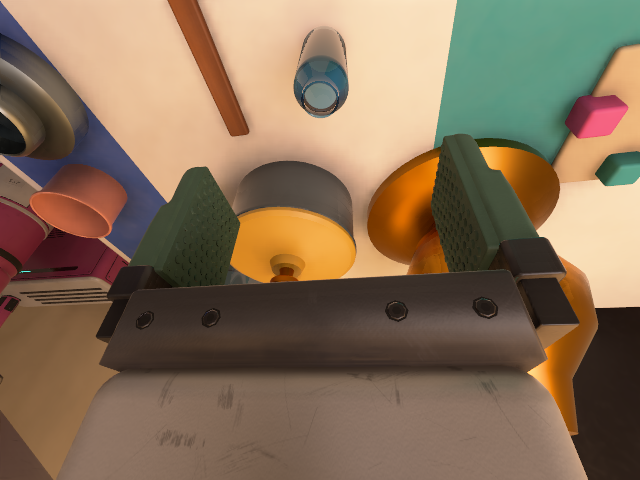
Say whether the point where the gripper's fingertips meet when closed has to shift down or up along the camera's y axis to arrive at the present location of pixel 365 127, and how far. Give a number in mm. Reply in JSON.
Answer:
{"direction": "up", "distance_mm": 97}

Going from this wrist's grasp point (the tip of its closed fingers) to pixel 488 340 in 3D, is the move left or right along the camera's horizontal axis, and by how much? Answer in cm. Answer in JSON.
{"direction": "right", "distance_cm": 3.0}

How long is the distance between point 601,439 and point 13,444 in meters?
0.89

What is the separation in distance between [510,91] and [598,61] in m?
0.07

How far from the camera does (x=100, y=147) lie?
34.2 cm

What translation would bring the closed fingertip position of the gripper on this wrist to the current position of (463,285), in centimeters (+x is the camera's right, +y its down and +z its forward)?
(2.9, 3.4, -6.6)

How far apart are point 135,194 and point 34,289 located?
989 millimetres

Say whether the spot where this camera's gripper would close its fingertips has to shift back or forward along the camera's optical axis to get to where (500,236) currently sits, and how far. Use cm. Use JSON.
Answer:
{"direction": "back", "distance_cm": 5.3}

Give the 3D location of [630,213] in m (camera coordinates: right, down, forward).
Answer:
(0.426, -0.036, 0.394)

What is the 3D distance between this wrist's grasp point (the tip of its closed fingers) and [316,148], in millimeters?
218

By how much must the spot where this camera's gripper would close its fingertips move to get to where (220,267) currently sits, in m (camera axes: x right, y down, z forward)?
(-0.046, 0.036, -0.003)

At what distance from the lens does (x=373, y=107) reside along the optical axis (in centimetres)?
29.0

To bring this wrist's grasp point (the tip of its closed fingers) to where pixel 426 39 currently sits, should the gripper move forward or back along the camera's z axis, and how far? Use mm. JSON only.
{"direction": "forward", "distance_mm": 113}

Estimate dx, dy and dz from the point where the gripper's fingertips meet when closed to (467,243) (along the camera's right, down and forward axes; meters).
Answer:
(0.044, 0.025, -0.039)

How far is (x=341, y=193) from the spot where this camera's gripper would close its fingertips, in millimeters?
230

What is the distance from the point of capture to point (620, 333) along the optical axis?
2.206 feet

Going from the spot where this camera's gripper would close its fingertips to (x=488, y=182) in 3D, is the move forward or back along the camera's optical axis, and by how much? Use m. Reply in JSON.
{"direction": "back", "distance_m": 0.041}

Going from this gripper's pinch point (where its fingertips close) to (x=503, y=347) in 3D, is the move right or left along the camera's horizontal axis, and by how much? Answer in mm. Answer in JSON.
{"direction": "right", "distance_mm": 32}

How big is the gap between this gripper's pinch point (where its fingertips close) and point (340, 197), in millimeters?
222

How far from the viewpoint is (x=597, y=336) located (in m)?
0.68
